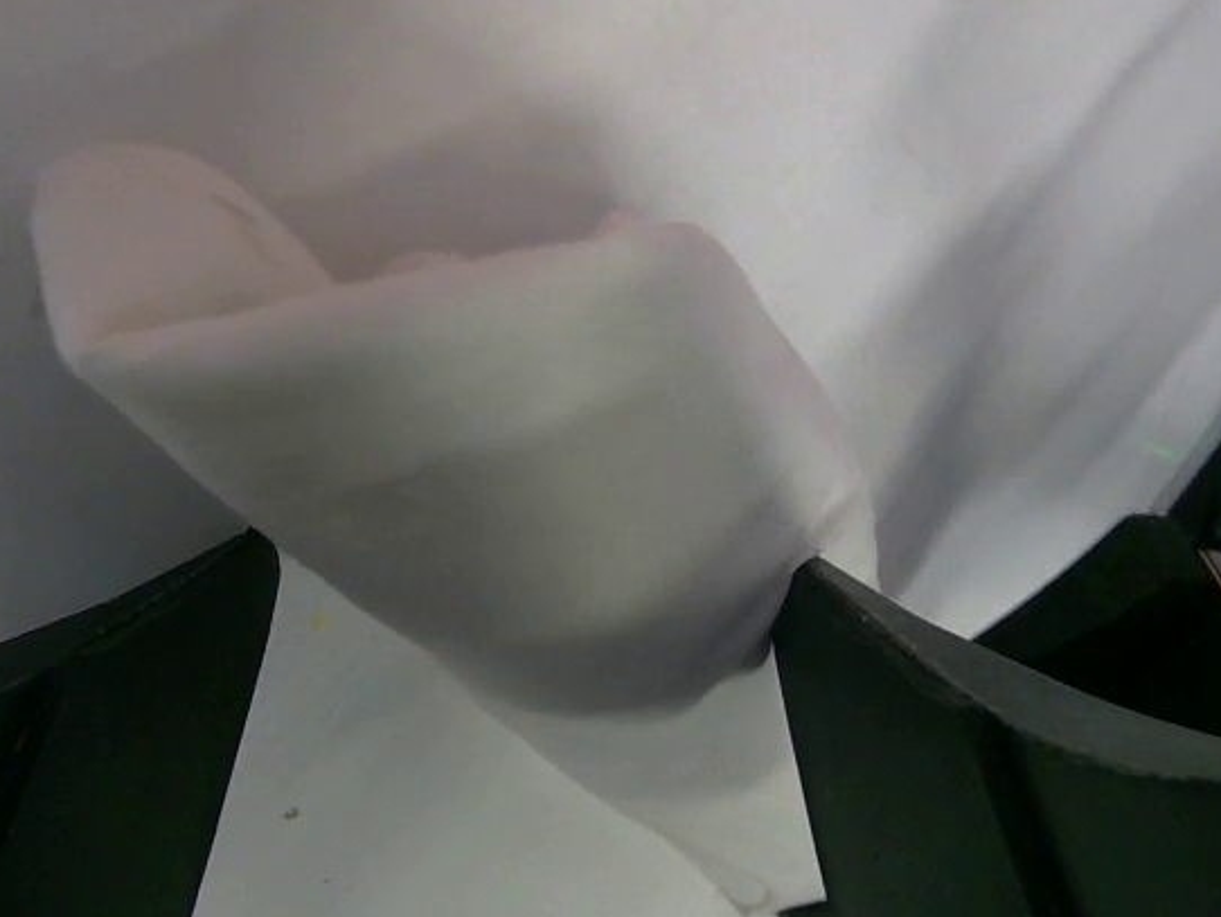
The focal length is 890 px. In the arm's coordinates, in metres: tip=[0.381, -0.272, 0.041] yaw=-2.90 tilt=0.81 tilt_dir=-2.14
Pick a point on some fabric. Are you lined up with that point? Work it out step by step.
Fabric: pixel (562, 460)
Going straight down, the gripper lands at: (520, 561)
Error right in the image: about -0.005 m (measured parallel to the ground, though from here the point appears right of the landing spot)
Error up in the image: about 0.025 m
Image right, in the arm's axes = (cos(yaw), sin(yaw)) = (cos(-2.90), sin(-2.90)) = (-0.971, -0.239)
Image up, in the arm's axes = (-sin(yaw), cos(yaw)) = (0.239, -0.971)
Move = error right * image right + error up * image up = -0.005 * (-0.971, -0.239) + 0.025 * (0.239, -0.971) = (0.011, -0.023) m
Goal = tip + move = (0.381, -0.272) + (0.011, -0.023) = (0.392, -0.295) m
Length of the move = sqrt(0.011^2 + (-0.023)^2) = 0.025 m
Lined up (within 0.02 m)? 0.025 >= 0.02, so no
